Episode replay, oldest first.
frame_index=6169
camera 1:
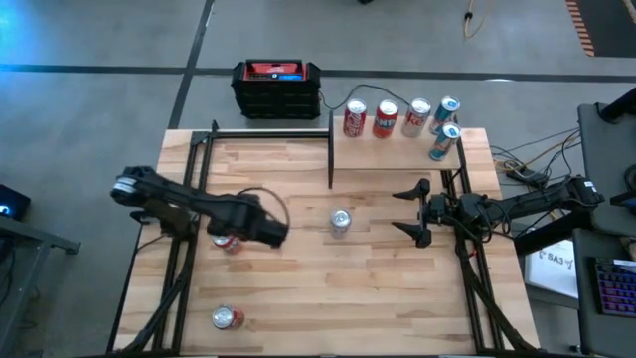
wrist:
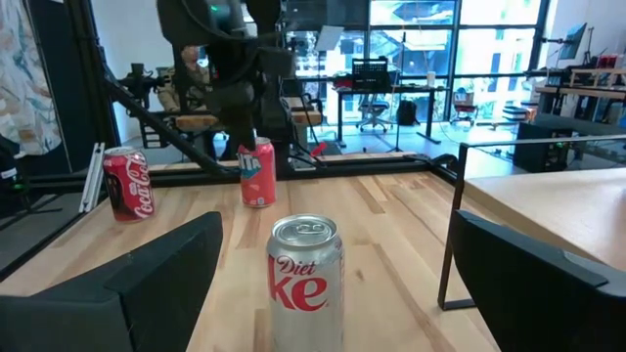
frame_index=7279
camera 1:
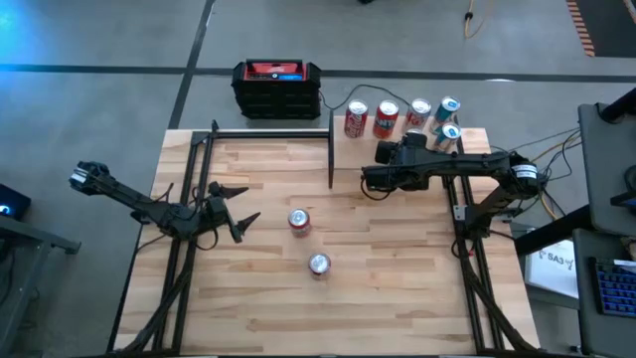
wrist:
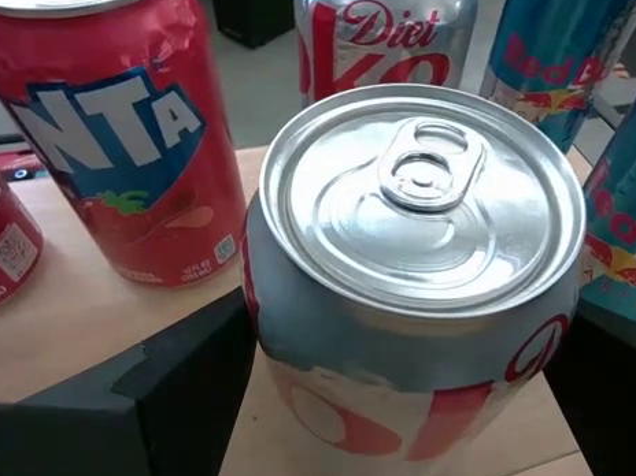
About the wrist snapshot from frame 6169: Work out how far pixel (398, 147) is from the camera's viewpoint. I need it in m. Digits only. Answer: 3.21
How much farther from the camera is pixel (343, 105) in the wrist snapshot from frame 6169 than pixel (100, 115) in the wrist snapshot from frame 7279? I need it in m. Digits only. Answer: 3.62
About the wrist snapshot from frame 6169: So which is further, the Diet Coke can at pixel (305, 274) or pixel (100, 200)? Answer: pixel (100, 200)
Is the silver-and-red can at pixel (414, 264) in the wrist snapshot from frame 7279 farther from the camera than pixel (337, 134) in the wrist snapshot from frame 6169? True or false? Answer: false
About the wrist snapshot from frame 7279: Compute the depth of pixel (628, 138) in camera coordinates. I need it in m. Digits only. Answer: 0.12
